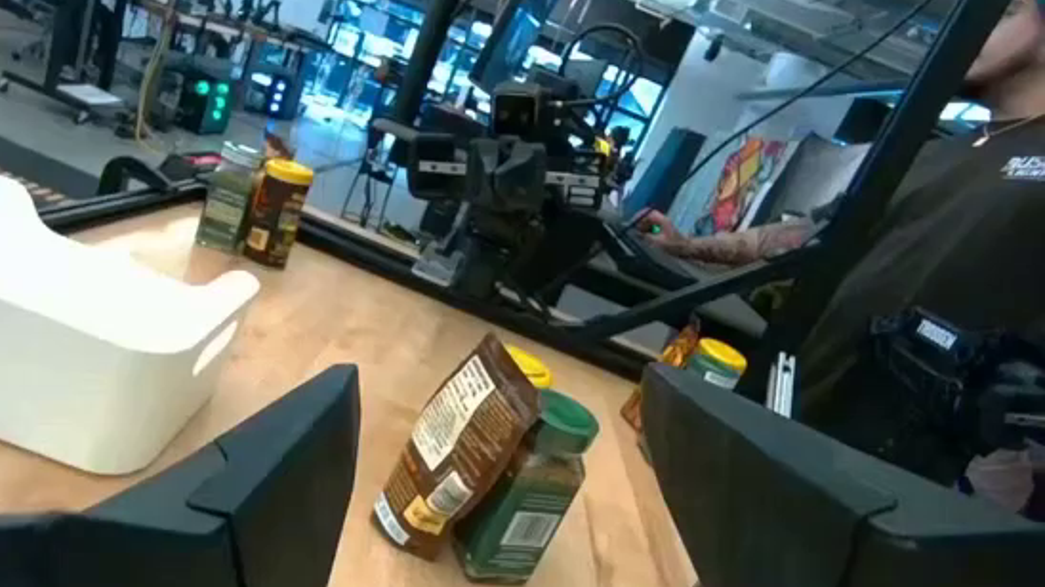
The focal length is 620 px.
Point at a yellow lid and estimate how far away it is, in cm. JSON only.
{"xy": [531, 363], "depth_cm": 36.3}
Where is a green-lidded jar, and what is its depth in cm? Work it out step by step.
Location: (504, 532)
Endpoints: (474, 579), (585, 408)
Size in the image = √((585 - 474)² + (579 - 408)²) = 204 px
Real size ≈ 11.2 cm
Distance from the camera = focal length × real size / size in the image = 620 × 11.2 / 204 = 34.0 cm
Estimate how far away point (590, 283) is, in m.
1.12
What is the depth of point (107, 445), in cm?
30.6
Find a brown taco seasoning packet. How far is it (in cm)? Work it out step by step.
Location: (483, 408)
Endpoints: (391, 540), (516, 365)
Size in the image = √((516 - 391)² + (540 - 365)²) = 215 px
Real size ≈ 12.1 cm
Distance from the camera = focal length × real size / size in the image = 620 × 12.1 / 215 = 34.9 cm
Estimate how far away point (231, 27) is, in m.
4.02
